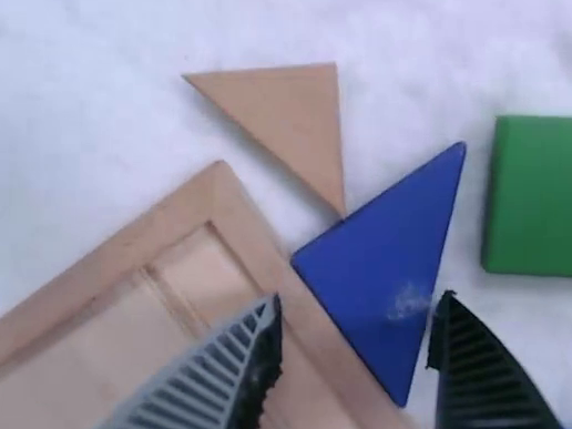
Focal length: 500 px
**At what distance from the camera does the point at 48,73 appear in cm?**
15.1

**Depth reading at the white table at 68,58 in cm?**
14.9

**Estimate how far from the lens the square wooden tray at 112,292 is. Answer in cm.**
15.2

**How far away from the viewer does the point at 213,254 sit in cm?**
14.3

**How far off is the point at 154,36 from whoever took this picture in cm?**
14.2

